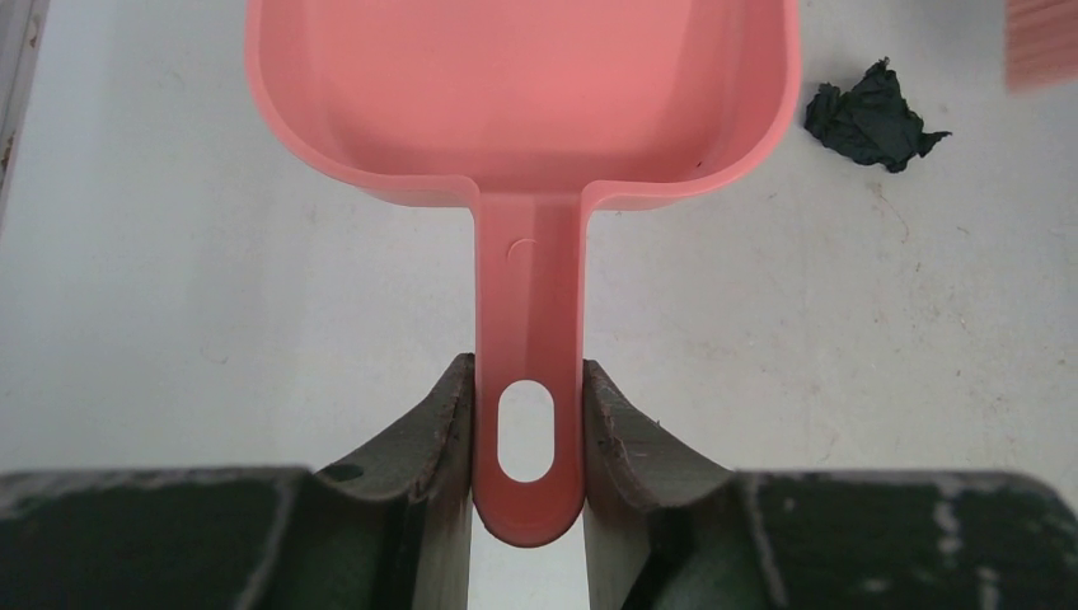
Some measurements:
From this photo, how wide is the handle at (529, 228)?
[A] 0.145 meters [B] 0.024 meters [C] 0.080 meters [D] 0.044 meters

B

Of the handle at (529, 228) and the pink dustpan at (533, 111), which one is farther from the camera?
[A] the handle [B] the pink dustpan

B

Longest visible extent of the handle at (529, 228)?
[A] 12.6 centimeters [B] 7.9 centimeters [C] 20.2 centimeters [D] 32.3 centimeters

B

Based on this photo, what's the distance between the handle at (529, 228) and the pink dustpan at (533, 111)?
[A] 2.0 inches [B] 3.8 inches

A

